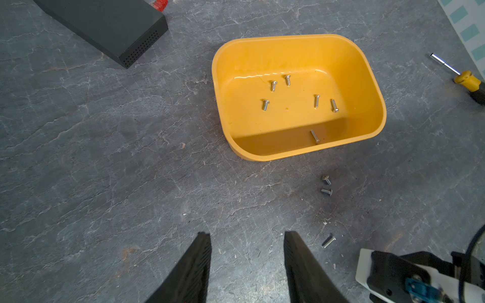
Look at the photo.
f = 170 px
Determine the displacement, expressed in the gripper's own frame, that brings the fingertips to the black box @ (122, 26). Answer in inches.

7.2 to the left, 4.9 up, 9.4 forward

